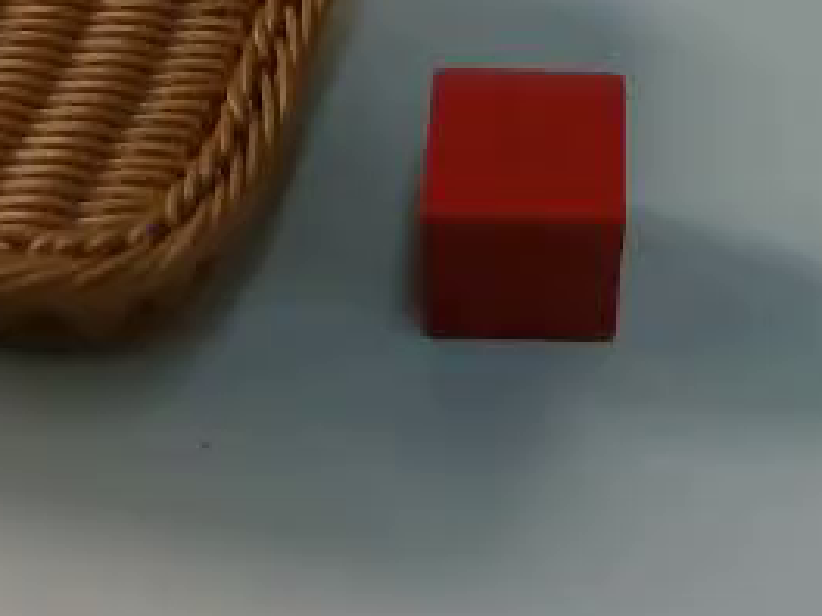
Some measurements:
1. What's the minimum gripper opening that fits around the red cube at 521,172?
2 in
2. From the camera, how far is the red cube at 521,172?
18 in
